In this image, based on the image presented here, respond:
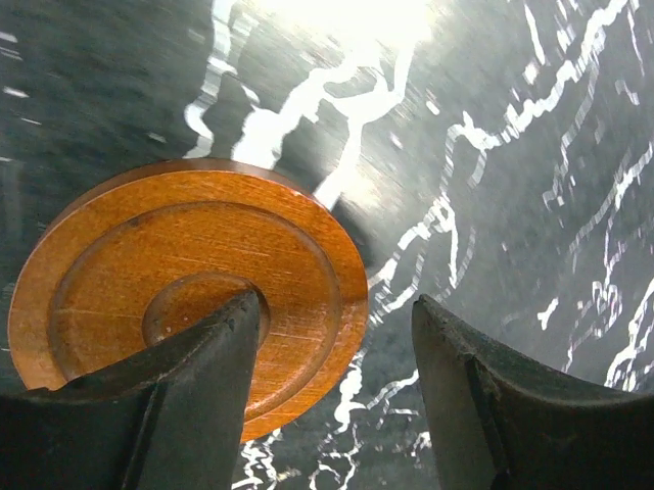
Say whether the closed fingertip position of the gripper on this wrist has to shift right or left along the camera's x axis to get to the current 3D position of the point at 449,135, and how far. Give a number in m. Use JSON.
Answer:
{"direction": "right", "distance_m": 0.039}

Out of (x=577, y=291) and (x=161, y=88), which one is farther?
(x=577, y=291)

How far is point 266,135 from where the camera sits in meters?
0.132

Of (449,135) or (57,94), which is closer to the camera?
(57,94)

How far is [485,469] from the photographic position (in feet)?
0.240

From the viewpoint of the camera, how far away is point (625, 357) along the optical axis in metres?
0.249

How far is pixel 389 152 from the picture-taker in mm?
146

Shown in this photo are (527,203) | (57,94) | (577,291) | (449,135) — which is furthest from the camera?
(577,291)

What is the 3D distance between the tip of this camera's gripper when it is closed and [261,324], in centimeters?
2.6

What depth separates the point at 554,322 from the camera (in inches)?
8.38

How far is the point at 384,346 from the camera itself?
0.185 metres

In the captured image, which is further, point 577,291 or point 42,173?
point 577,291

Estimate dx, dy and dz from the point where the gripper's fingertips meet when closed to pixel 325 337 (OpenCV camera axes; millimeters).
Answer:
(-3, 14, 10)

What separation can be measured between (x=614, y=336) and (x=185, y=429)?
0.790 ft

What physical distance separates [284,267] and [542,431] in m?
0.099

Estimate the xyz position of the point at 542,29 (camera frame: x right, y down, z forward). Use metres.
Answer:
(0.071, -0.071, 0.142)

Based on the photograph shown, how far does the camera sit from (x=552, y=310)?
0.684 ft

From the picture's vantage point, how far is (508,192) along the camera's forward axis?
0.553 feet

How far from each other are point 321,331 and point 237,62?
9.1cm

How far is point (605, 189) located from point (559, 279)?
44mm

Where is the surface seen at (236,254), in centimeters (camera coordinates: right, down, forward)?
(-2.7, 0.3, 13.6)

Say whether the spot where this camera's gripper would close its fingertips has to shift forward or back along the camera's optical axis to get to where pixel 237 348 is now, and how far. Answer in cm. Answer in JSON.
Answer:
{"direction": "back", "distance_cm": 2.8}

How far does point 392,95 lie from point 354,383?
0.390 feet

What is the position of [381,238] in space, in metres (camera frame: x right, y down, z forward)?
(0.020, -0.002, 0.160)

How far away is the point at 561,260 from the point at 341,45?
13.8 cm

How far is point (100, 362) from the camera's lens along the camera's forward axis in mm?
138

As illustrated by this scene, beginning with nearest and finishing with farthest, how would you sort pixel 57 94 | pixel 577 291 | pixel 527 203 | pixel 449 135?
pixel 57 94 → pixel 449 135 → pixel 527 203 → pixel 577 291
